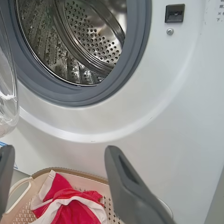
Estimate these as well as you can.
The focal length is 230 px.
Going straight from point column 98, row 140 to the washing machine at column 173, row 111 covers 15.9 centimetres.
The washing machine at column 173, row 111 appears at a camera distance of 37.9 centimetres.
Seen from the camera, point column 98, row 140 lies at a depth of 47.1 centimetres.
